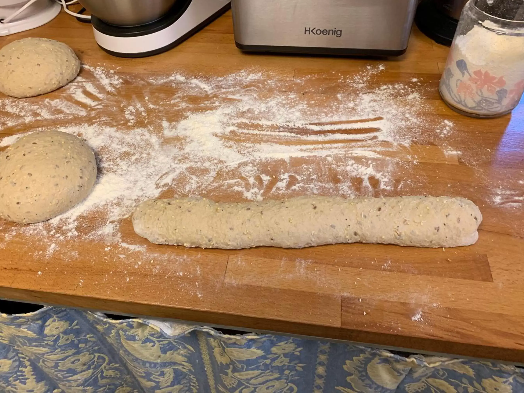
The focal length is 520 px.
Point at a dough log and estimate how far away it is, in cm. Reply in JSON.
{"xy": [310, 221], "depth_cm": 54.9}
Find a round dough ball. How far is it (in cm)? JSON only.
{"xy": [41, 177], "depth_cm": 59.3}
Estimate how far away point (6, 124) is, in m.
0.72
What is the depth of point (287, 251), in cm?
55.9
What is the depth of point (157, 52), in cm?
80.6
